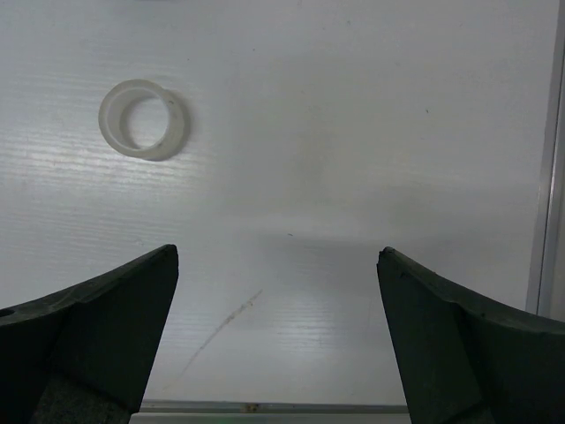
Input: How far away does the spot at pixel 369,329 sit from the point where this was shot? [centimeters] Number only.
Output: 26.0
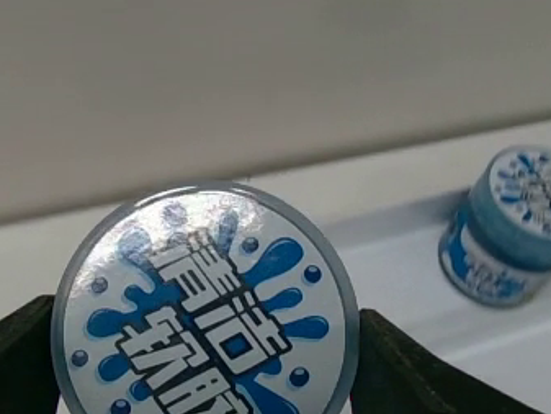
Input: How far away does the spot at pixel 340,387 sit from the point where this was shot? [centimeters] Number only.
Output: 12.6
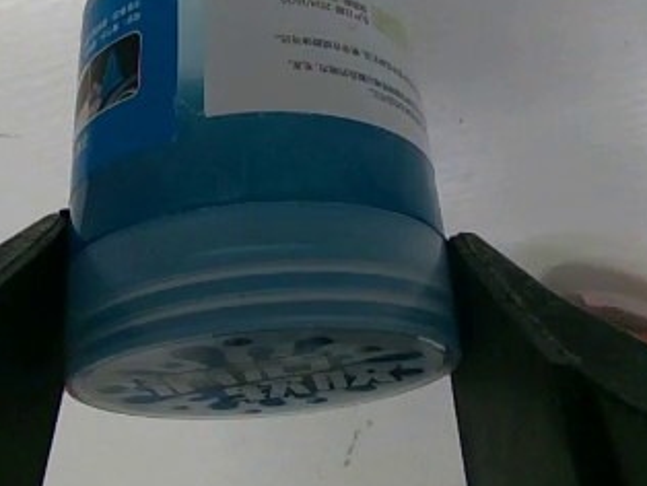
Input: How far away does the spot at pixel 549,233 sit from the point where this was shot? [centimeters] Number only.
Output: 32.8
